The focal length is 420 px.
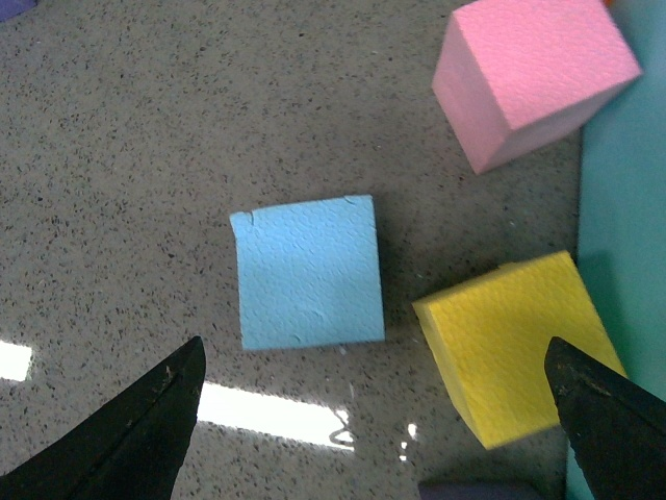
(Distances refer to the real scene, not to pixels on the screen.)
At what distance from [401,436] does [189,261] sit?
14.9 cm

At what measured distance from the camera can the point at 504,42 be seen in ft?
0.556

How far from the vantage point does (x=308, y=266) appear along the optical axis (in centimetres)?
17.1

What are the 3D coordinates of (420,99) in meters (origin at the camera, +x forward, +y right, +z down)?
(0.236, 0.050, -0.089)

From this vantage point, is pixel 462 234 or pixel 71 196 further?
pixel 71 196

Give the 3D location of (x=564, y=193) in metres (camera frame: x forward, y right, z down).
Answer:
(0.220, 0.124, -0.033)

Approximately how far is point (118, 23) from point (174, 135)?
0.088 meters

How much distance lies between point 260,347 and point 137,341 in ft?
0.337

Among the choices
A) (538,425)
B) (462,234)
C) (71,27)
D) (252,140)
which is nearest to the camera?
(538,425)

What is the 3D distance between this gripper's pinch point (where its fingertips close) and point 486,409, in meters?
0.078

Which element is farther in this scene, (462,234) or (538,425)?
(462,234)

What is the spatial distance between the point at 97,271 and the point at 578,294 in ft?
0.803

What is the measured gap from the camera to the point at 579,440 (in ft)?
0.289

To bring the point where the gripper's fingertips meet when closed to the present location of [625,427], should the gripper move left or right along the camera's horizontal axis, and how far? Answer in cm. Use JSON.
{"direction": "right", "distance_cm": 4.6}

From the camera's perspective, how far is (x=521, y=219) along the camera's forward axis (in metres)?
0.220

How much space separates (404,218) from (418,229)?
0.010 metres

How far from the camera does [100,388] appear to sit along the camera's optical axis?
0.231 metres

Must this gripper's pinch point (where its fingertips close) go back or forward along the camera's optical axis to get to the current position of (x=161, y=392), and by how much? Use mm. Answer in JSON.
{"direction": "back", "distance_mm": 23}

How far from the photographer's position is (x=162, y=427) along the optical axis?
0.078m

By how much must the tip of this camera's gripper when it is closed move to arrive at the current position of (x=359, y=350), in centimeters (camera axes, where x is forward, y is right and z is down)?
(12.0, 0.6, 2.8)

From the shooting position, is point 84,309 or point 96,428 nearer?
point 96,428

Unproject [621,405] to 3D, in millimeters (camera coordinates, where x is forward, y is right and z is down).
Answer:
(76, 53, 28)

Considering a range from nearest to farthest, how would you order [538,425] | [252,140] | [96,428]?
1. [96,428]
2. [538,425]
3. [252,140]

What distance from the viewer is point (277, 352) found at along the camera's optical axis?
8.82 inches

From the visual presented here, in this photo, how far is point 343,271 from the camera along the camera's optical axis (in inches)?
6.66

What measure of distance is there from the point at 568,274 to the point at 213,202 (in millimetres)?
183

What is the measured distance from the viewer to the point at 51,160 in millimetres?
252
